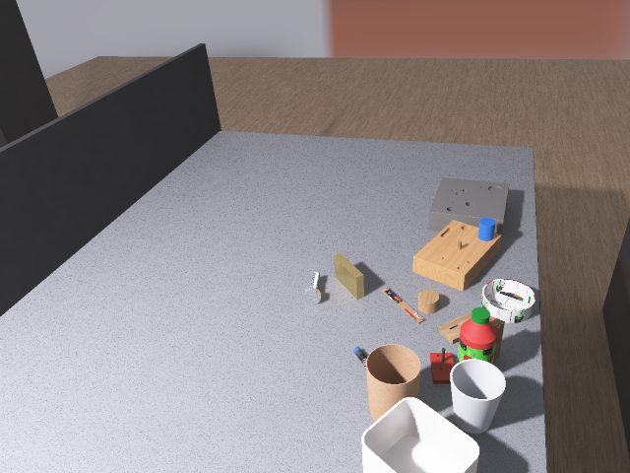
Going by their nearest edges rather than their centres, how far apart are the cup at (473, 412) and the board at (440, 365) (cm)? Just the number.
4.3
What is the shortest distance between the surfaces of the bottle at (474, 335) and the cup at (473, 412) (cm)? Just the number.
3.6
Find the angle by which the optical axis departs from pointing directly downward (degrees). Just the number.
57
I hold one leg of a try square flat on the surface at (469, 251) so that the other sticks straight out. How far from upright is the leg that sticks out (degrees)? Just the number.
0
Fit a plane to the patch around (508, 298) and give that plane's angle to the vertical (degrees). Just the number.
89
